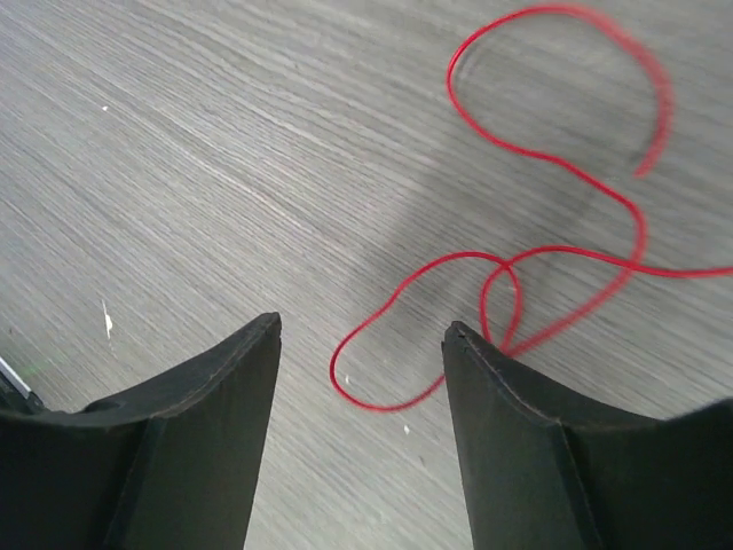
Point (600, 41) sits 14.6 centimeters from the camera.
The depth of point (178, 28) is 22.0 centimeters.
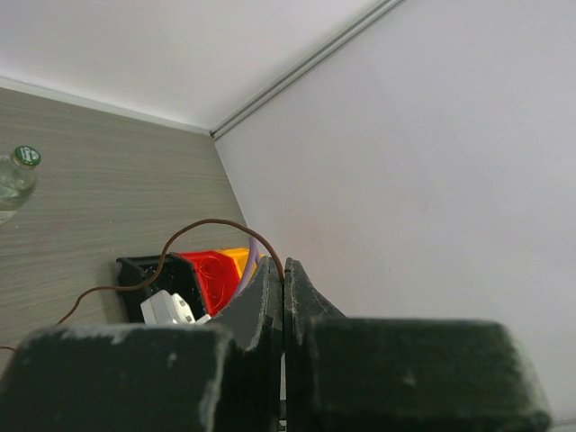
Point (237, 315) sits 8.2 centimeters from the camera.
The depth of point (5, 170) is 42.4 centimeters.
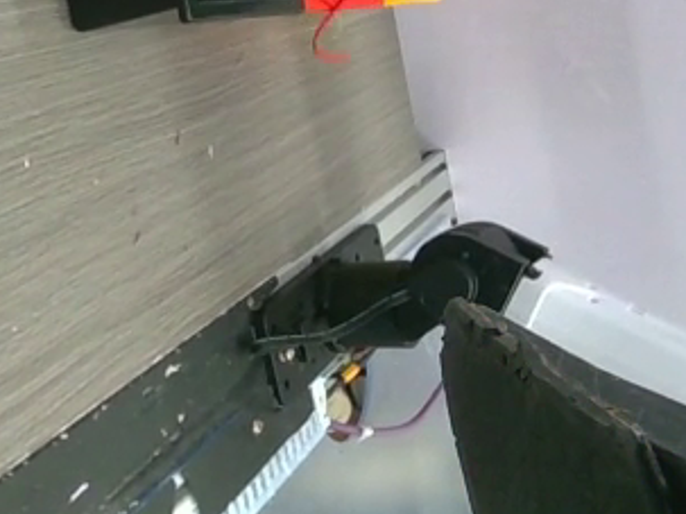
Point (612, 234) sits 89.3 centimeters from the camera.
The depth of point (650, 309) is 90.9 centimeters.
